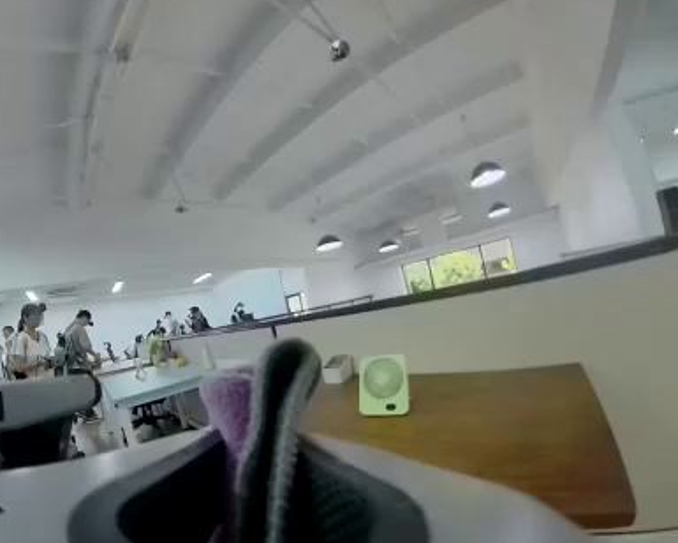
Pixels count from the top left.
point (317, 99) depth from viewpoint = 138.7 in.
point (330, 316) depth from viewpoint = 47.0 in.
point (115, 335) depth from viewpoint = 164.0 in.
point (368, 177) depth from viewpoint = 217.1 in.
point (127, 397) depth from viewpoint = 43.2 in.
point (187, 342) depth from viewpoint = 80.1 in.
